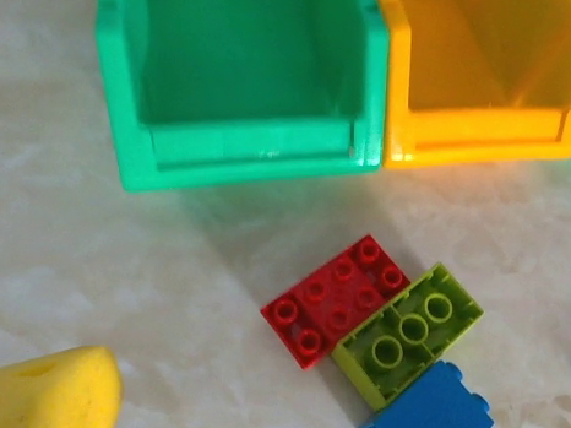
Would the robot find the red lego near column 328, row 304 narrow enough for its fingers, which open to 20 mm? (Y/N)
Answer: N.
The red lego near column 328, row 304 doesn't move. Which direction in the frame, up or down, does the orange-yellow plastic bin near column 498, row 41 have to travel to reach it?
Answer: Down.
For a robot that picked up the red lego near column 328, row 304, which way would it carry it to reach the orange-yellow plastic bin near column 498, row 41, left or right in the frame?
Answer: Right.
